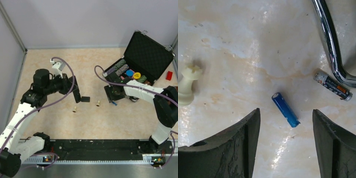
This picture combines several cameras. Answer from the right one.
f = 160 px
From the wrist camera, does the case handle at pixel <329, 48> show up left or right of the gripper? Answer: right
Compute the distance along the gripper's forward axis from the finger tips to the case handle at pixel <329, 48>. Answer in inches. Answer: 1.3
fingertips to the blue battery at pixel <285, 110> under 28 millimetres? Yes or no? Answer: yes
